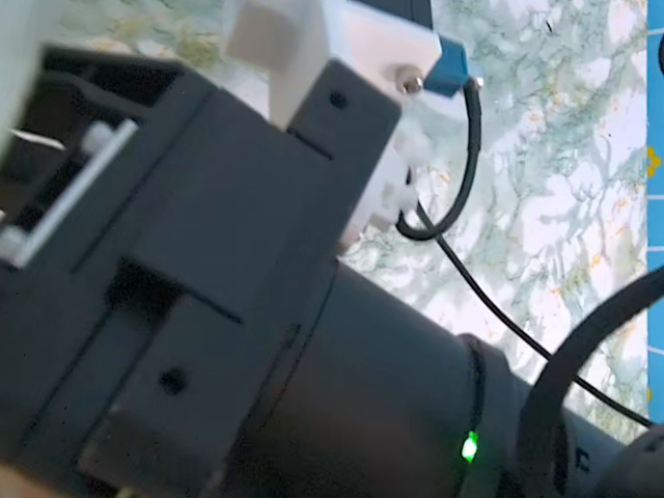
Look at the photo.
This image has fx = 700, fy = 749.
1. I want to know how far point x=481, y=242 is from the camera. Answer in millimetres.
504 mm
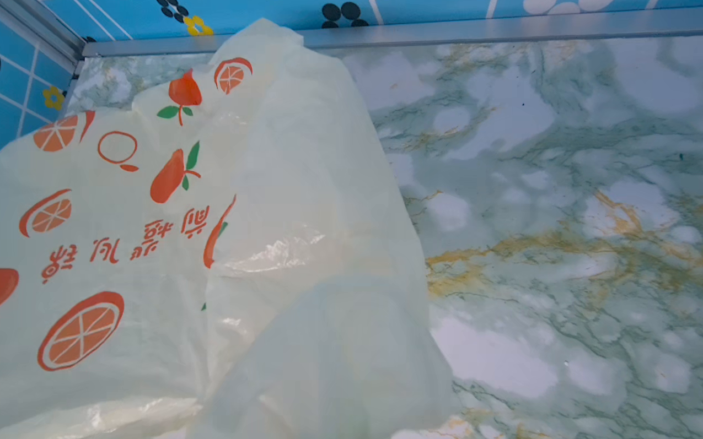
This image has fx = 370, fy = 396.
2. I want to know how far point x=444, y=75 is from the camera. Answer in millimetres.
341 mm
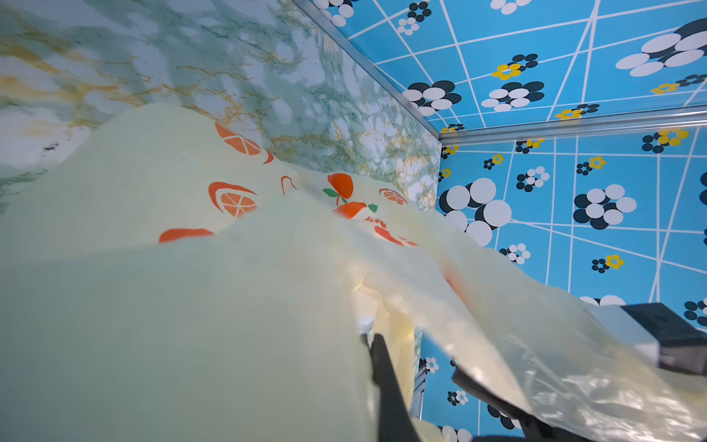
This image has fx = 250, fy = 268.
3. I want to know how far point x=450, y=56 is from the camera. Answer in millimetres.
488 mm
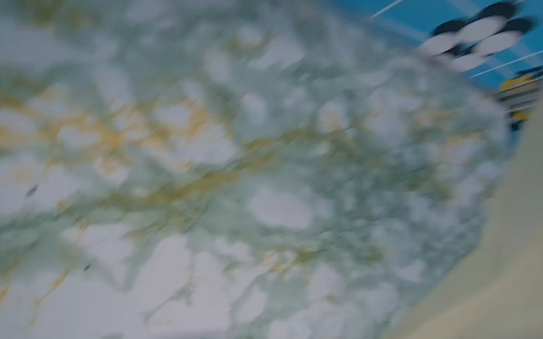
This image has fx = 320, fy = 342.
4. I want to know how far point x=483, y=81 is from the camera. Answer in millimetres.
698 mm
